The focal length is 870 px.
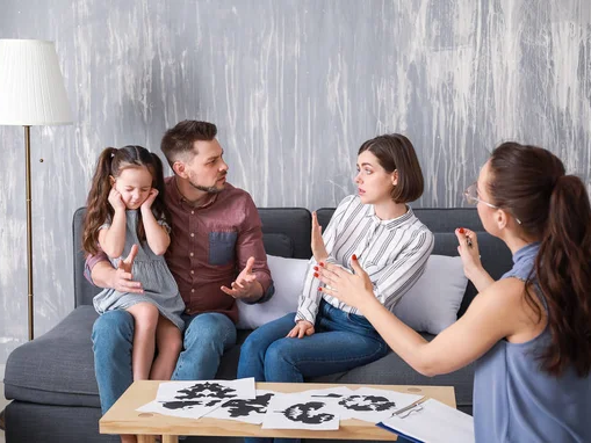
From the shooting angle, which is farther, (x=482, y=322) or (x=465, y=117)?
(x=465, y=117)

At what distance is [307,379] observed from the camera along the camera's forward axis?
2.62 m

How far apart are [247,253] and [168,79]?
3.04ft

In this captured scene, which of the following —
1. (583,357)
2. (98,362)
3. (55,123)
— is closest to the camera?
(583,357)

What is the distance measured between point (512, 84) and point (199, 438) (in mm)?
1800

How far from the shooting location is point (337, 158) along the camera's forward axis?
11.5 feet

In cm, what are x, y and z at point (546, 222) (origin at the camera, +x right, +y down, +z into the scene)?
(47, 0, 164)

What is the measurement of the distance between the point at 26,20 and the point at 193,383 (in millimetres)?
2009

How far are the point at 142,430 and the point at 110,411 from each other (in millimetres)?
126

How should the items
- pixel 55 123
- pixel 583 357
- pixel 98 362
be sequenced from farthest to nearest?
pixel 55 123 > pixel 98 362 > pixel 583 357

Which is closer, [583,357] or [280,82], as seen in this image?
[583,357]

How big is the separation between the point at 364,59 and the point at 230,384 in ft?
5.57

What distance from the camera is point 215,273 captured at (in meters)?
2.99

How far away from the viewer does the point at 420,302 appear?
289 centimetres

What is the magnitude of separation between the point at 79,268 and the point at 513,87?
180 cm

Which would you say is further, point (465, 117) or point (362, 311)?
point (465, 117)

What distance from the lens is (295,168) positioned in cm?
351

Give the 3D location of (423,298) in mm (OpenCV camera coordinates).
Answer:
(424, 256, 2892)

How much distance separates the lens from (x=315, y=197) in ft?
11.6

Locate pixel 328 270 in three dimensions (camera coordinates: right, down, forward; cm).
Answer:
(7, 11, 193)

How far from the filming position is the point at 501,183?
165 centimetres

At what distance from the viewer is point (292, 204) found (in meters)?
3.54

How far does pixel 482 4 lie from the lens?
3.35 metres
